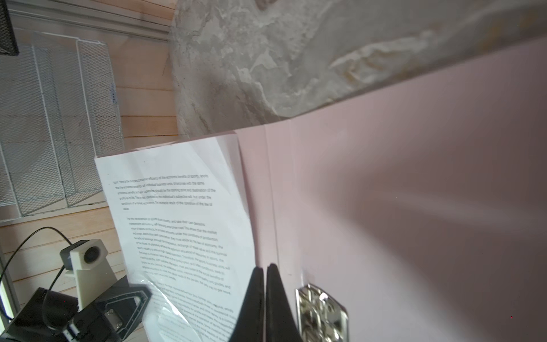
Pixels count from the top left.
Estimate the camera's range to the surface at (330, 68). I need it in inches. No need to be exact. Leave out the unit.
4
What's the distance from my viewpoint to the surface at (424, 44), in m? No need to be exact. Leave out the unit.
0.07
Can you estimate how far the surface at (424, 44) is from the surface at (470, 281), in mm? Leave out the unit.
75
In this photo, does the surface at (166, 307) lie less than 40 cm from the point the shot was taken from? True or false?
true
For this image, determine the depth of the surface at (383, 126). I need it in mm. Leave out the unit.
79
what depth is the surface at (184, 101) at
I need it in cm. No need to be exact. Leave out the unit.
42
